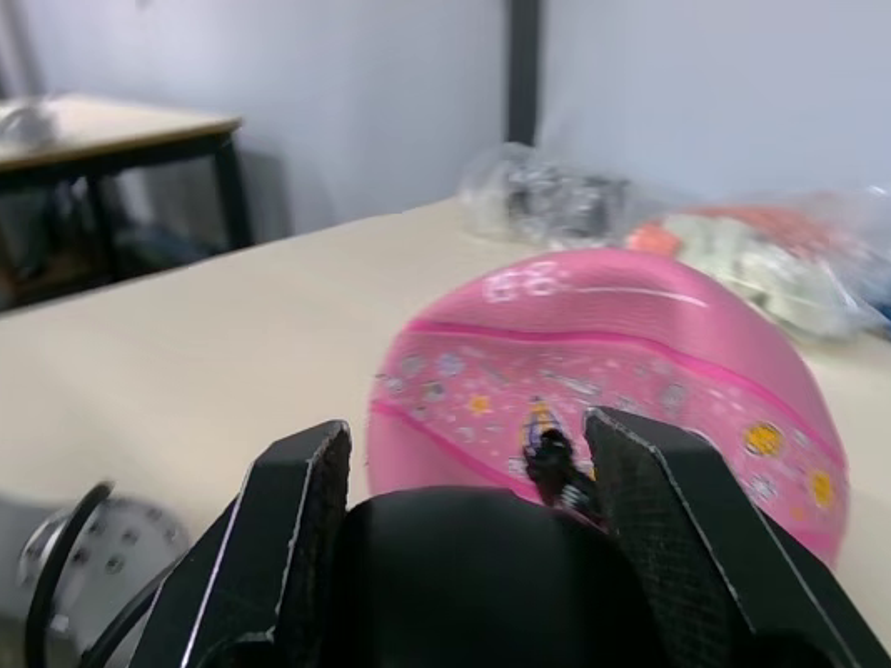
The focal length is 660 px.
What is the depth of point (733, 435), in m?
0.191
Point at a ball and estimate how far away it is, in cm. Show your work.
Location: (621, 393)
Edges: (388, 353), (834, 426)
Size in the image = sqrt((834 - 388)^2 + (426 - 353)^2) = 452 px
Real size: about 15.5 cm
Distance from the camera = focal length * real size / size in the image = 660 * 15.5 / 452 = 22.6 cm
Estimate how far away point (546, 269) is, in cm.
24.7
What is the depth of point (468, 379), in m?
0.257
